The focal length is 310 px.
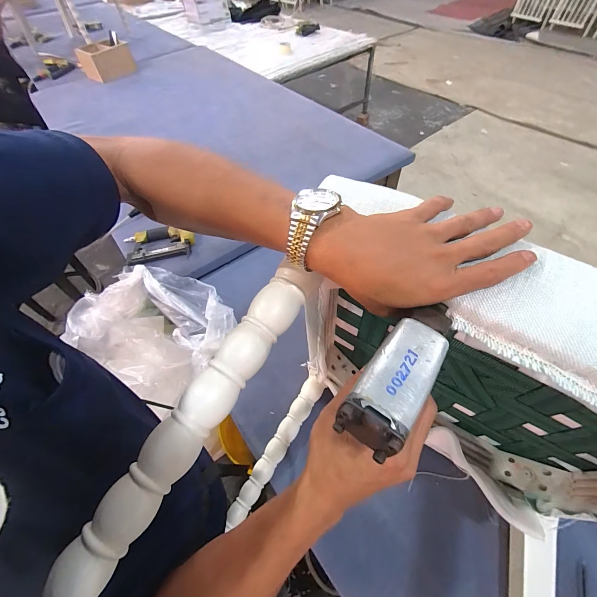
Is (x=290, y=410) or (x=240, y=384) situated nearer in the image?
(x=240, y=384)

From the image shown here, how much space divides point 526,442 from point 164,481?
0.530 metres

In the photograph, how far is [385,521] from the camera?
560 mm

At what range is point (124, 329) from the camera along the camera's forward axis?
1080mm

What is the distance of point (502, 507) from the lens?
473 mm

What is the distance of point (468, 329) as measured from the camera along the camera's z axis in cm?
26.0

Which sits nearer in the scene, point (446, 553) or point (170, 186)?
point (170, 186)

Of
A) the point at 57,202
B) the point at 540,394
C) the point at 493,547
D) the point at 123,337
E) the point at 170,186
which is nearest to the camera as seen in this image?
the point at 57,202

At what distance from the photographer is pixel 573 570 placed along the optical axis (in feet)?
1.566

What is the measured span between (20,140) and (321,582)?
0.876 m

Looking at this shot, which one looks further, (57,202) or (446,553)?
(446,553)

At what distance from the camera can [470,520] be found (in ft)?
1.750

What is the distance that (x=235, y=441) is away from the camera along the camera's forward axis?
3.805 ft

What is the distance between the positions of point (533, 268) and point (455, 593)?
53.6cm

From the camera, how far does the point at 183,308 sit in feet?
2.621

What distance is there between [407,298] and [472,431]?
47.6 cm

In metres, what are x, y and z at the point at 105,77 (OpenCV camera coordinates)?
(-1.100, -1.264, 1.761)

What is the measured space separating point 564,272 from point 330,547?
0.588 metres

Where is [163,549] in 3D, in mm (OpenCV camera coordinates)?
(-145, 269, 328)

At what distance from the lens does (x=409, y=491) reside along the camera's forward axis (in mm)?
570

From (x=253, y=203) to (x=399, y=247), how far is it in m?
0.119

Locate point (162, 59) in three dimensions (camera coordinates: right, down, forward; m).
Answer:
(-0.934, -1.649, 2.128)

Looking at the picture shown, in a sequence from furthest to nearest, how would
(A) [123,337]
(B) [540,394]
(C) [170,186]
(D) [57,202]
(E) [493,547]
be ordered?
(A) [123,337] > (E) [493,547] > (B) [540,394] > (C) [170,186] > (D) [57,202]
